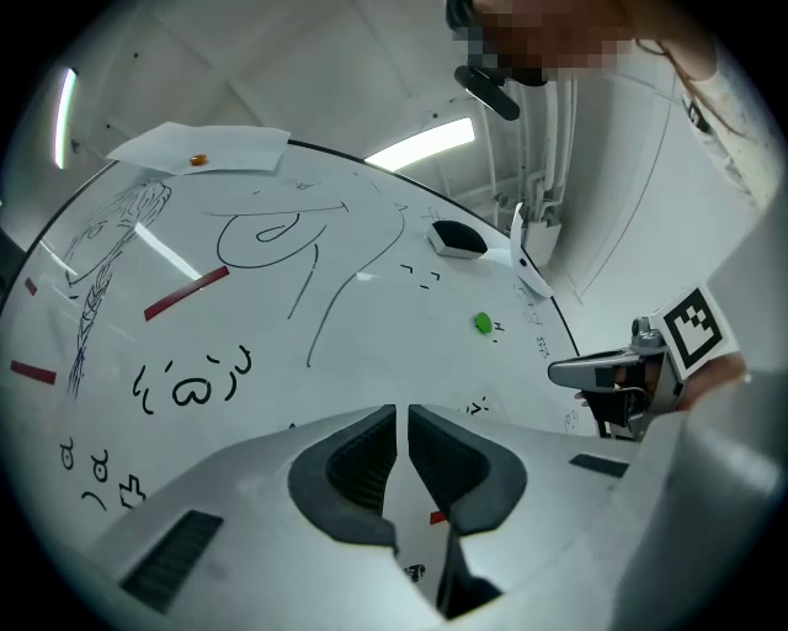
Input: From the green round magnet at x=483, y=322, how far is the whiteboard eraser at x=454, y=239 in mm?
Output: ~133 mm
